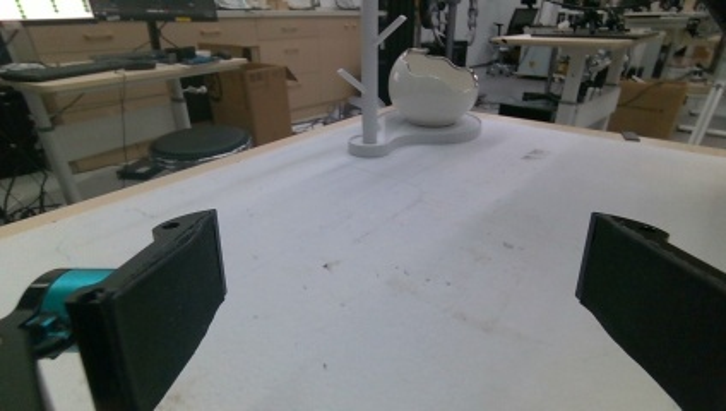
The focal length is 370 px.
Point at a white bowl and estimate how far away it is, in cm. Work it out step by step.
Position in the image: (432, 86)
Edges: (391, 74), (470, 109)
Apparent span = √((470 − 391)² + (109 − 74)²) = 86 px
Actual span ≈ 12.6 cm
Depth = focal length × actual span / apparent span = 370 × 12.6 / 86 = 54.2 cm
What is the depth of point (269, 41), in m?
2.559
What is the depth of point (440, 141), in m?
0.530
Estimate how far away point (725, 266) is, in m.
0.275
